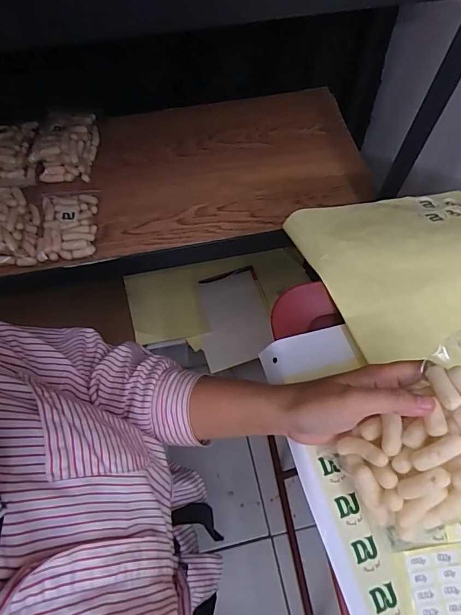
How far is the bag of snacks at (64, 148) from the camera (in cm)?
66.8
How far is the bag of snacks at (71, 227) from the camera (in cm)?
62.0
